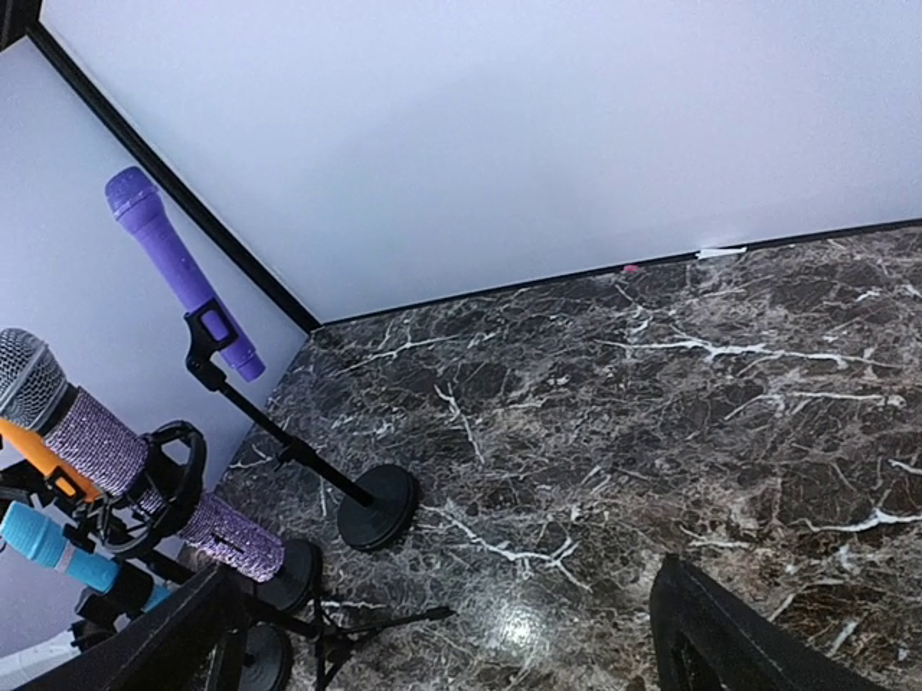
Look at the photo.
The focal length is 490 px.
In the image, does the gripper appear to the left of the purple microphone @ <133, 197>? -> No.
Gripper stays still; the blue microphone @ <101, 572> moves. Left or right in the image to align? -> Right.
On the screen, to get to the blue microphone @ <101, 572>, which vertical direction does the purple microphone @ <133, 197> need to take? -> Down.
